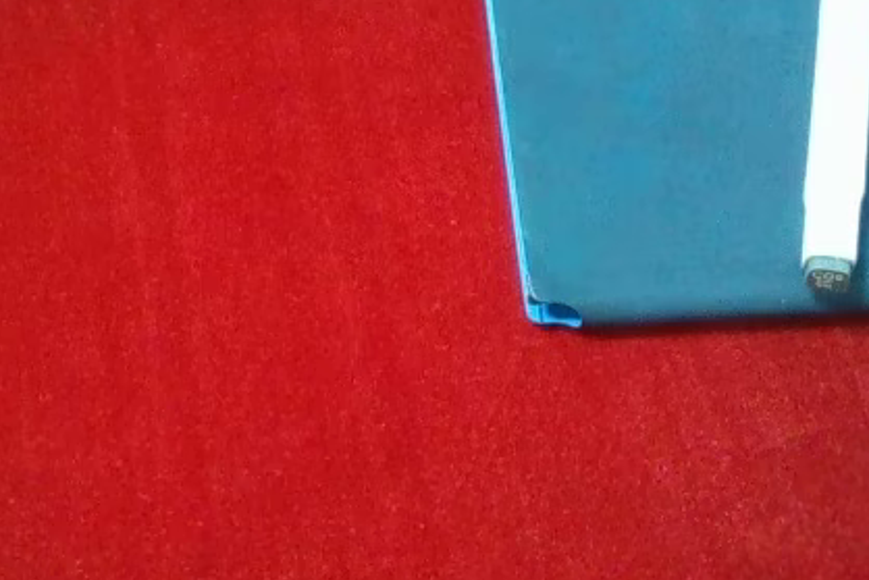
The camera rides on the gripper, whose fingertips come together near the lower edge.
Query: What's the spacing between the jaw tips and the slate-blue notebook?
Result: 305 mm
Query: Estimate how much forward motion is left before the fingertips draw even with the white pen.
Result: 284 mm
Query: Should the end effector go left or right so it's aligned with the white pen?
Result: right
